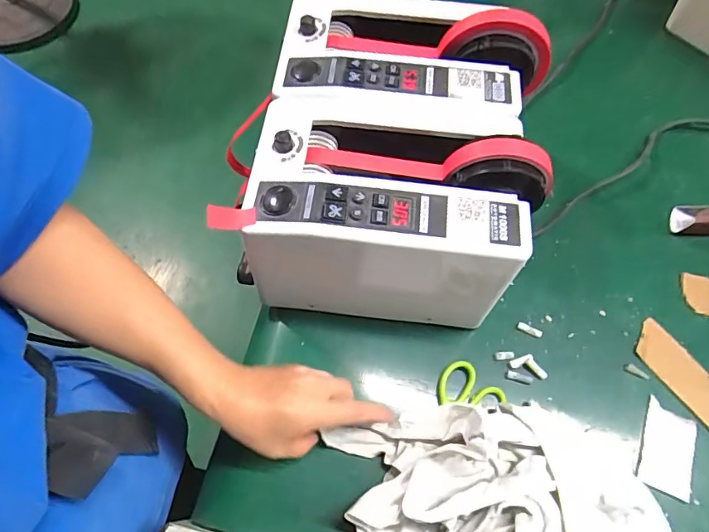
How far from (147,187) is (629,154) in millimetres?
1468

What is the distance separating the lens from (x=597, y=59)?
616 millimetres

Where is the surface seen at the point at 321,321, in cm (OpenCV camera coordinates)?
(-3.1, 5.3, 45.1)

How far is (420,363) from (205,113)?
1.354 metres

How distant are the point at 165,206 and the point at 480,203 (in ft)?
4.857

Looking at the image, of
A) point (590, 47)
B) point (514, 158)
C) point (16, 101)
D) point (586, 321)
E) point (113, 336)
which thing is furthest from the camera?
point (590, 47)

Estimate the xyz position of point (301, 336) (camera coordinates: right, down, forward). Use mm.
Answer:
(-50, 65, 446)

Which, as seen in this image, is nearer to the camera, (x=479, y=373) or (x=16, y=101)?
(x=16, y=101)

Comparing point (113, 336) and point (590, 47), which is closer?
point (113, 336)

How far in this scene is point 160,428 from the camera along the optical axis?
42.4 cm

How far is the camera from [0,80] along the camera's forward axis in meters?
0.239

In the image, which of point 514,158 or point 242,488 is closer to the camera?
point 514,158

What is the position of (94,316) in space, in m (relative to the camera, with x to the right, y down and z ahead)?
(-0.168, 0.032, 0.308)

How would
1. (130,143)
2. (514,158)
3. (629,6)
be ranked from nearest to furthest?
(514,158) < (629,6) < (130,143)

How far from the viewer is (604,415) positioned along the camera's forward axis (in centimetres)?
42.2

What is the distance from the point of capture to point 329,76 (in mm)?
396

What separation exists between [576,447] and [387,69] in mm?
350

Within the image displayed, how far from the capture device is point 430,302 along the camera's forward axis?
407mm

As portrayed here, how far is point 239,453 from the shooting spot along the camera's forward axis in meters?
0.404

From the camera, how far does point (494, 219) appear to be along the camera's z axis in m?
0.340

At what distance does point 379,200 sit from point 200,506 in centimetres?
28.6

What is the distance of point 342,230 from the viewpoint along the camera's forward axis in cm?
32.9

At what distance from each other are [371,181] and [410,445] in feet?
0.725
